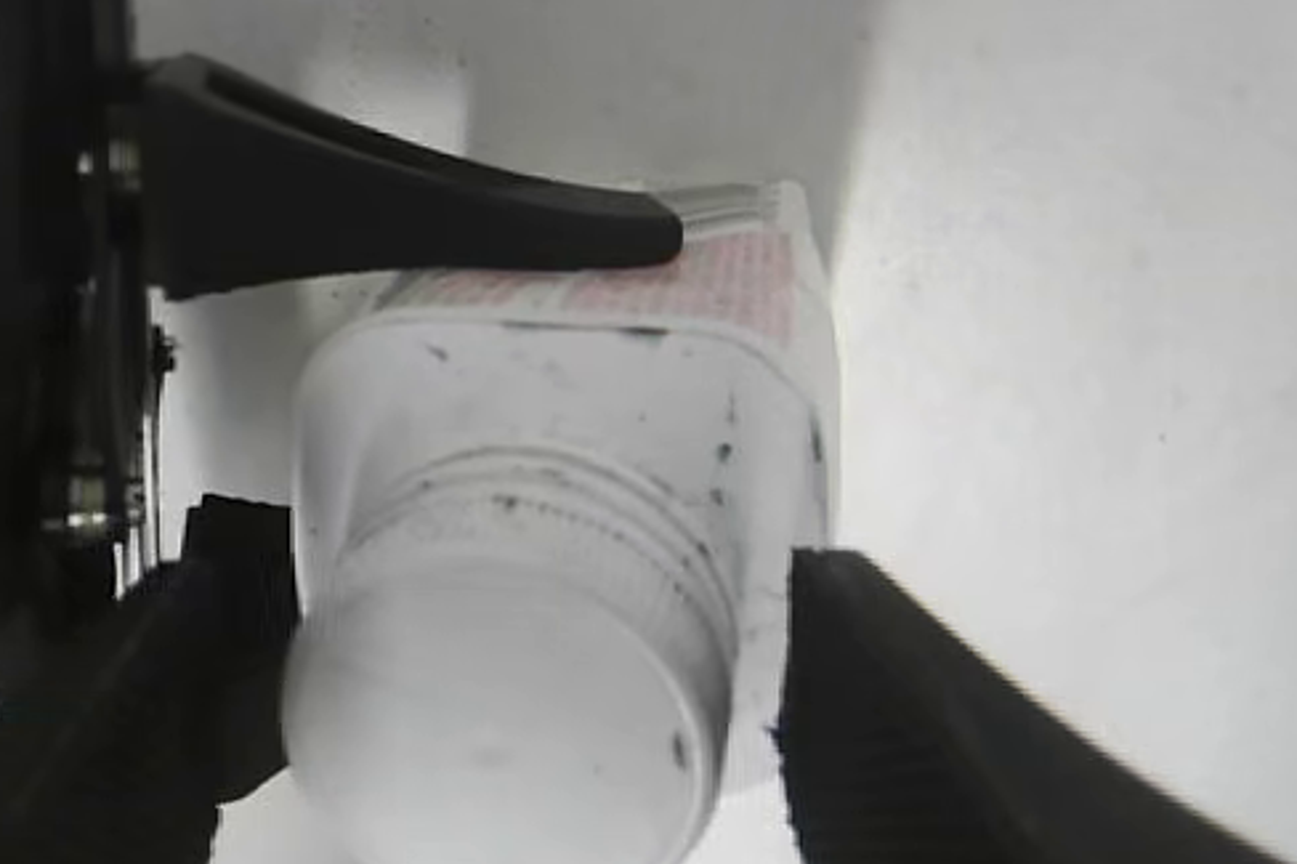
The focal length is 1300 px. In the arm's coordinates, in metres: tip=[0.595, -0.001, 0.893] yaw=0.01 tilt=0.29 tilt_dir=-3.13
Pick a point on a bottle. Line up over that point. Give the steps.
Bottle: pixel (562, 477)
Spot straight below the gripper: (506, 650)
Gap right in the image ≈ 0.004 m
Gap up in the image ≈ 0.017 m
Image right, in the arm's axes = (cos(yaw), sin(yaw)) = (cos(0.01), sin(0.01)) = (1.000, 0.010)
Image up, in the arm's axes = (-sin(yaw), cos(yaw)) = (-0.010, 1.000)
Move = gap right × image right + gap up × image up = 0.004 × (1.000, 0.010) + 0.017 × (-0.010, 1.000) = (0.004, 0.017) m
Goal = tip + move = (0.595, -0.001) + (0.004, 0.017) = (0.599, 0.016) m
Length of the move = √(0.004² + 0.017²) = 0.017 m
Lined up already (within 0.02 m)? 0.017 < 0.02, so yes
